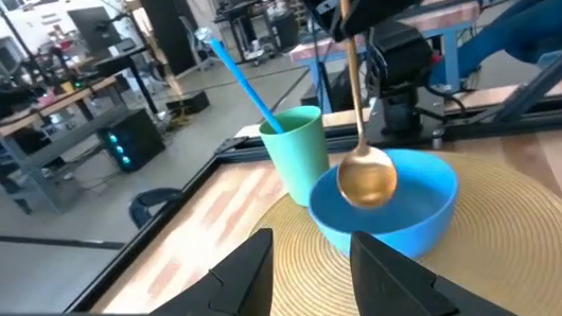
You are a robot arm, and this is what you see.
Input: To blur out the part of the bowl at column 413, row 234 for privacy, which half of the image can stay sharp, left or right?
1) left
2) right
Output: 1)
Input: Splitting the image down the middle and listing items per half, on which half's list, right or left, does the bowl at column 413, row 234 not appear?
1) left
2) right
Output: 1)
